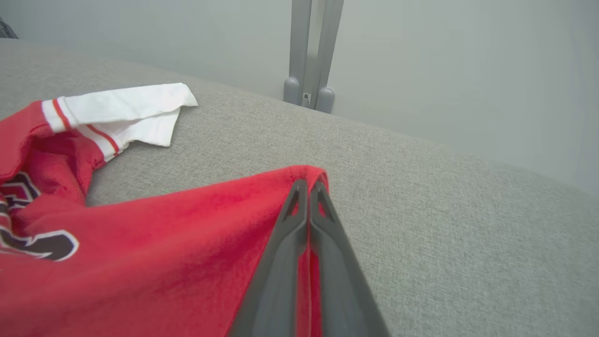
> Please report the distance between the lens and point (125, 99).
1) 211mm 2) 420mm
1
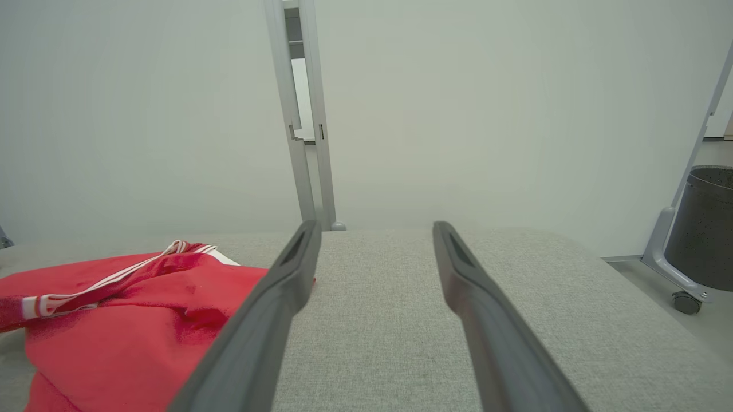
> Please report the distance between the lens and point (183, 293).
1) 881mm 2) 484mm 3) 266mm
3
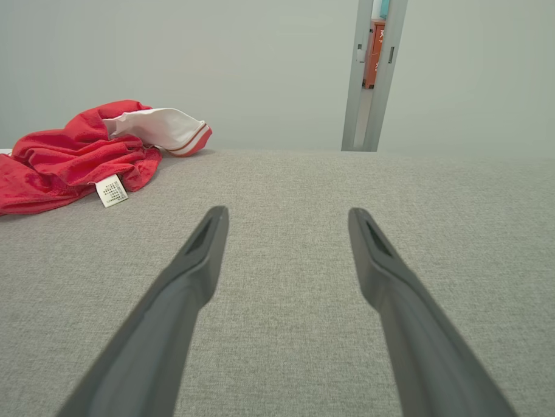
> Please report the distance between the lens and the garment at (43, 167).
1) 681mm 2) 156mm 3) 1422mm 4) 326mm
4
